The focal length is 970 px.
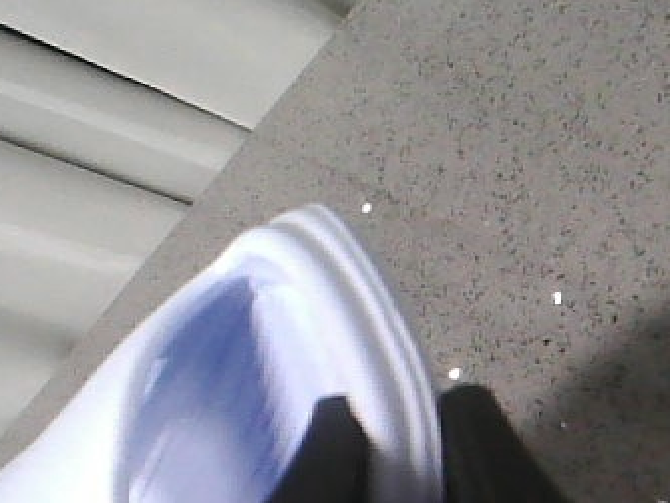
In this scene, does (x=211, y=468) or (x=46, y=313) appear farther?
(x=46, y=313)

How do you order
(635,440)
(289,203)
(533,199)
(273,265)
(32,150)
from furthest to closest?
(32,150) > (289,203) > (533,199) > (635,440) > (273,265)

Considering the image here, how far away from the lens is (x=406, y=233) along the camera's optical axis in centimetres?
45.0

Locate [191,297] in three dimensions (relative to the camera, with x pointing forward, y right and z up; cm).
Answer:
(15.5, -2.2, -0.7)

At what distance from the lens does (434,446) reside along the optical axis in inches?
3.88

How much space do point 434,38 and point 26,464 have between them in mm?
361

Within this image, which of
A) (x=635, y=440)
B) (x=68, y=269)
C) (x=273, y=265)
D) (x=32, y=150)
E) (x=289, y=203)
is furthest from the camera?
(x=68, y=269)

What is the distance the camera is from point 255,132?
2.022 feet

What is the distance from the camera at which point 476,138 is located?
42.9 centimetres

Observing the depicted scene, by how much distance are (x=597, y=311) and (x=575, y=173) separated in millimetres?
59

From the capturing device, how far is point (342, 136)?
1.729 feet

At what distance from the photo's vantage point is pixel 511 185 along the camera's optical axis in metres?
0.398

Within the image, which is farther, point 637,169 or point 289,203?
point 289,203

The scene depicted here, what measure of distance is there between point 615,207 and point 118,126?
1.167 feet

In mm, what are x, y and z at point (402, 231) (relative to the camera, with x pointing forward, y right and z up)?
(452, 32, 9)

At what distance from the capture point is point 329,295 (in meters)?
0.125

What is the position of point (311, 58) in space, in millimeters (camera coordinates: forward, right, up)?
(587, -15, 117)

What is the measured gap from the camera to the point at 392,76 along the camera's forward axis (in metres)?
0.504

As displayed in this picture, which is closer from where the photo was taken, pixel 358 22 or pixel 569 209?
pixel 569 209

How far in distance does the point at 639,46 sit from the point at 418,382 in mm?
288

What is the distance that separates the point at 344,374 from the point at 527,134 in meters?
0.298

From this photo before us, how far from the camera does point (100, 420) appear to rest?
14.9 cm
